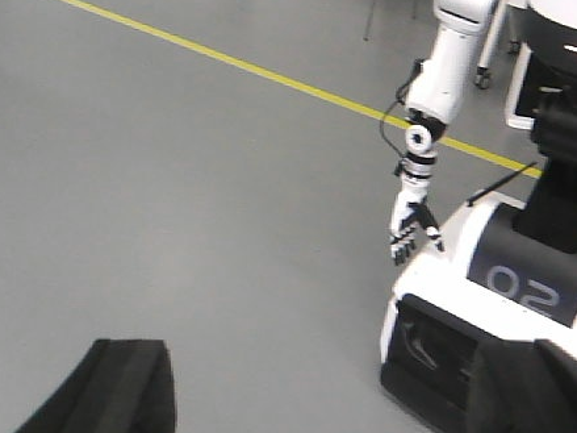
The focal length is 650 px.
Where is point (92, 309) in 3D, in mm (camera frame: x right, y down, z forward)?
(-452, 217, 1533)

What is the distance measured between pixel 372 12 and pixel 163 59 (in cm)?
111.3

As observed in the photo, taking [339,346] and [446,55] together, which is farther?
[339,346]

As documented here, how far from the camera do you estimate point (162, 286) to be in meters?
1.611

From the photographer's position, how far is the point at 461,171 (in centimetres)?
217.2

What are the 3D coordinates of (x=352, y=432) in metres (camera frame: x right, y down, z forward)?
(0.130, 0.434, 1.303)

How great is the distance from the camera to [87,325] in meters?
1.490

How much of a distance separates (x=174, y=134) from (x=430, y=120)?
123.6 centimetres

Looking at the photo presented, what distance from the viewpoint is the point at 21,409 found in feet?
4.260

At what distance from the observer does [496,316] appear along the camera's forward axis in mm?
1186

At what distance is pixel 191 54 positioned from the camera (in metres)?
2.806

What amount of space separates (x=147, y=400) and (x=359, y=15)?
3452 mm

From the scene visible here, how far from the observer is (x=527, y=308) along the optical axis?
46.98 inches

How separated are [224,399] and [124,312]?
345 mm

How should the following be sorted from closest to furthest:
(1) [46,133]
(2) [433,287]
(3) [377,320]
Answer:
(2) [433,287] → (3) [377,320] → (1) [46,133]

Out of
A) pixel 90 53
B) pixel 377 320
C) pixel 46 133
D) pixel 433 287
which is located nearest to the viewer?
pixel 433 287

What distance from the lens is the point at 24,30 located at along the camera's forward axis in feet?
9.489

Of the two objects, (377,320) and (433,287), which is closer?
(433,287)

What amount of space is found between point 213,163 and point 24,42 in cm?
124.0

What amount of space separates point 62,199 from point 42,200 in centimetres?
5.2

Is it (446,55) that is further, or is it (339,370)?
(339,370)

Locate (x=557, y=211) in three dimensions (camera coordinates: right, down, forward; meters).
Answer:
(0.511, -0.010, 1.212)

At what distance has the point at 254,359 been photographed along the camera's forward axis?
1439 millimetres
